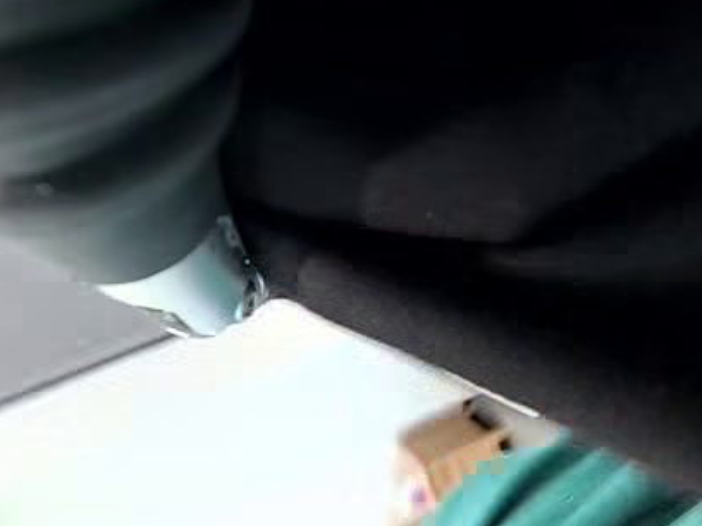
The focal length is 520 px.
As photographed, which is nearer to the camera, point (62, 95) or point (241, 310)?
point (62, 95)

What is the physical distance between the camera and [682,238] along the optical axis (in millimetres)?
74

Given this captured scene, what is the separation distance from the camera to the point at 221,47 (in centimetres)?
6.1

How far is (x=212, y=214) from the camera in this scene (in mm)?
79

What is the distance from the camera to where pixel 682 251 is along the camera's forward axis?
0.07m

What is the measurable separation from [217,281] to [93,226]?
23 mm

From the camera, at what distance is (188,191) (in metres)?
0.07

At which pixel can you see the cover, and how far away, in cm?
[28,67], 4.9 cm

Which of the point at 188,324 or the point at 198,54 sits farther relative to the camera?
the point at 188,324

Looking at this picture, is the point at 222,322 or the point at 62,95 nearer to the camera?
the point at 62,95

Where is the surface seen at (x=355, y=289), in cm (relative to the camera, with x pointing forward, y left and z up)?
(8.1, -0.1, -0.4)

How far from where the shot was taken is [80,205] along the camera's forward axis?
6.5cm

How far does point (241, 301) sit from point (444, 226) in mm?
39

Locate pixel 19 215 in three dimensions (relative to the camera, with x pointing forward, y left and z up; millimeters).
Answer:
(64, 41, 6)

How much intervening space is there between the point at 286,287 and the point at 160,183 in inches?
1.14

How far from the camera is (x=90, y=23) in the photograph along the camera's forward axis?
1.92 inches

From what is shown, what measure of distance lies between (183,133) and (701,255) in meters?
0.07

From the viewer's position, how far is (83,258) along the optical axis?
74 mm
